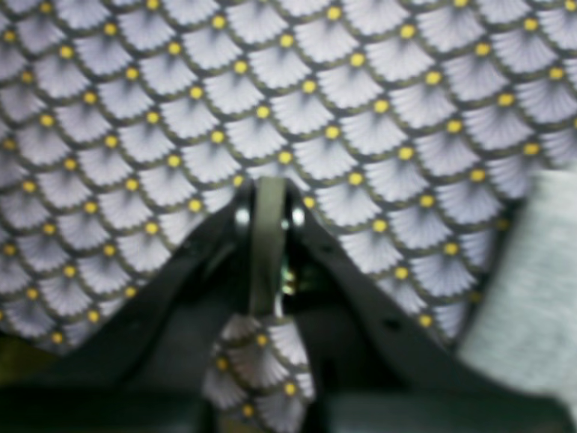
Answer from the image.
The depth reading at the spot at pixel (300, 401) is 17 cm.
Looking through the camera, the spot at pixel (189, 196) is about 17 cm away.
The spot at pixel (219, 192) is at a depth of 17 cm.
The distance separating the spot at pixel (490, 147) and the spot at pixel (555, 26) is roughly 7 cm.
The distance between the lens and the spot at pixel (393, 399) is 4 cm.
